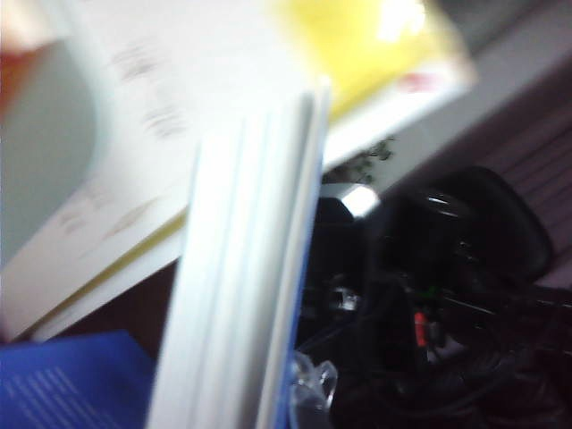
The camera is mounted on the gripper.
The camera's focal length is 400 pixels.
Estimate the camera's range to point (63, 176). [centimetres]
Around 24.0 centimeters.
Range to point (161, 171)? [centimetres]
Around 22.7 centimeters.
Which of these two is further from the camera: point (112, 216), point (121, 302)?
Point (121, 302).
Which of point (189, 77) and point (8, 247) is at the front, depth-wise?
Point (189, 77).
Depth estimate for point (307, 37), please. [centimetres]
Around 21.3 centimeters.
